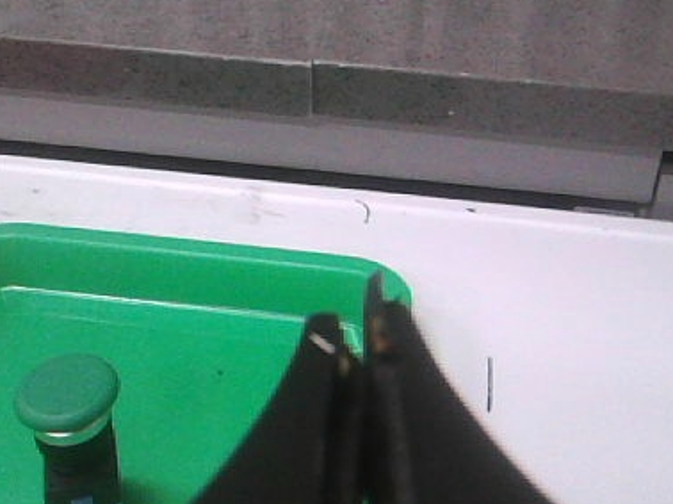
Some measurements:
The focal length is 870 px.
### The green button near (70, 390): how wide?
1.4 inches

### Depth reading at the green button near (70, 390)?
13.0 inches

